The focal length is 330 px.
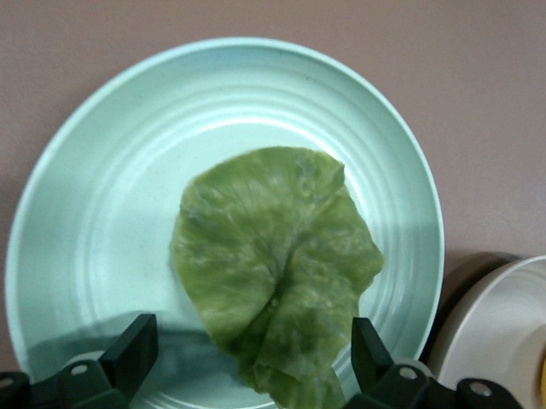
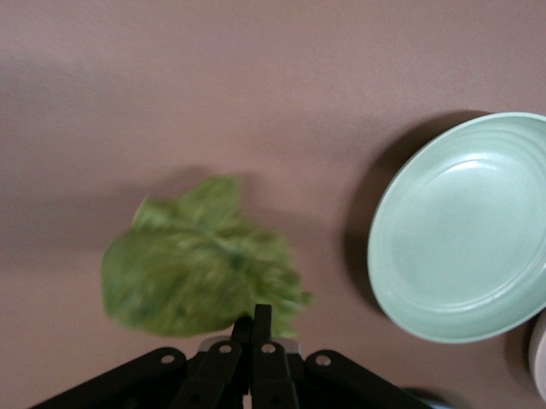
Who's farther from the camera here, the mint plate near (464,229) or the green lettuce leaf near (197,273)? mint plate
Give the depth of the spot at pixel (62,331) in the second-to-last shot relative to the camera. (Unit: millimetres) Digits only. 126
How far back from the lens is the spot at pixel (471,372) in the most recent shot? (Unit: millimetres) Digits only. 334
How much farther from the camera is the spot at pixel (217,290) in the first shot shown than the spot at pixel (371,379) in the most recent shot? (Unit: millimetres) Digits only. 51
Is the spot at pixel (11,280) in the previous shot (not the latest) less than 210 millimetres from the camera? yep
